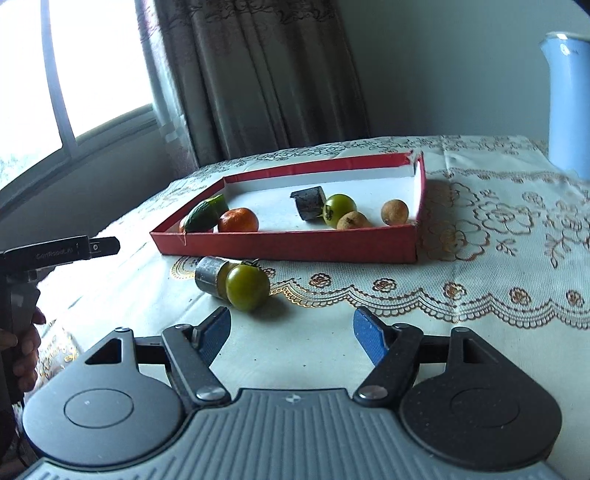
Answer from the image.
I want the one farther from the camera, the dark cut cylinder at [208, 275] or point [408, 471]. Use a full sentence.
As for the dark cut cylinder at [208, 275] and point [408, 471], the farther away is the dark cut cylinder at [208, 275].

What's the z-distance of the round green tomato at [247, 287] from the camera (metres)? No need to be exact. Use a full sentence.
The camera is separated from the round green tomato at [247, 287] by 0.20 m.

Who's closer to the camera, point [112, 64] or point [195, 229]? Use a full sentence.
Of point [112, 64] and point [195, 229], the shallower in depth is point [195, 229].

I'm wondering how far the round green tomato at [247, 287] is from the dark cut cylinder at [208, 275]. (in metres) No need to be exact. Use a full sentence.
The straight-line distance between the dark cut cylinder at [208, 275] and the round green tomato at [247, 287] is 0.04 m.

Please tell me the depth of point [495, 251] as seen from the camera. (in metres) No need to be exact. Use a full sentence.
Along the camera's viewing axis, point [495, 251] is 0.18 m out.

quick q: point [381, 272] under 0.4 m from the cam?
yes

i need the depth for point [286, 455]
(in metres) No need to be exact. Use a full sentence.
From the viewpoint of this photo, point [286, 455] is 0.04 m away.

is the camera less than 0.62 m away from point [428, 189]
yes

